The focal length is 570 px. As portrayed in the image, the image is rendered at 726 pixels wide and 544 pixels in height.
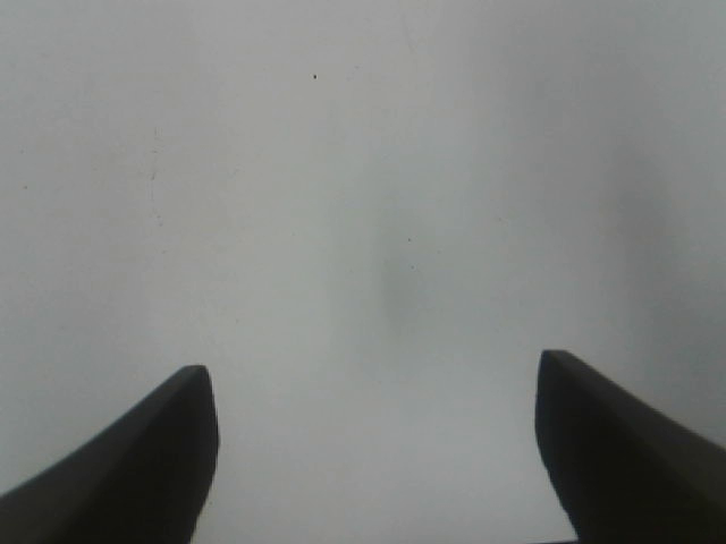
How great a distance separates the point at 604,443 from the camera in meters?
0.093

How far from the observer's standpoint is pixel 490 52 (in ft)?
0.811

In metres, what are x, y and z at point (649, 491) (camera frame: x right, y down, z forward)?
(0.040, 0.033, 0.080)

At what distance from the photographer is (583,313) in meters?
0.245

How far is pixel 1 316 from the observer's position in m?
0.251

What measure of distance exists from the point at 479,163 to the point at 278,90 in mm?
93

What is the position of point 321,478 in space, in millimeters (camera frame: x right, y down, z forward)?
(-18, 98, 246)

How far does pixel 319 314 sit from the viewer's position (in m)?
0.247

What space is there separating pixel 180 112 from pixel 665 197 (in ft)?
0.689

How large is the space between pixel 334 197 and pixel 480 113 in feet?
0.240

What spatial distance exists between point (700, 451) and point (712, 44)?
22.3 cm

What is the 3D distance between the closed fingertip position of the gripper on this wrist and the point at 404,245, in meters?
0.133

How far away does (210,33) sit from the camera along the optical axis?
24.6cm

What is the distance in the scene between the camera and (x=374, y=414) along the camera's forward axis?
247 millimetres

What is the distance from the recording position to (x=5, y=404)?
0.254m

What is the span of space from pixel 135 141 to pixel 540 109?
0.175 meters

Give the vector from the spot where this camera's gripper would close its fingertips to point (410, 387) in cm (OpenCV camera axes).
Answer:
(2.0, 2.8, 12.7)

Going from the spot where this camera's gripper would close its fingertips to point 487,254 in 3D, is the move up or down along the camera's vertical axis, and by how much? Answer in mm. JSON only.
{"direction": "up", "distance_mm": 30}

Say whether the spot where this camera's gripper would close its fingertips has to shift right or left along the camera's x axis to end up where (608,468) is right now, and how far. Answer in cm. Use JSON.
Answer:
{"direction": "right", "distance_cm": 3.9}

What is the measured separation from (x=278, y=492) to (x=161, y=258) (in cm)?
11.3

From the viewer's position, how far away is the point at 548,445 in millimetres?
115

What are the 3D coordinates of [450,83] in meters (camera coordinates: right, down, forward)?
(0.038, -0.073, 0.247)
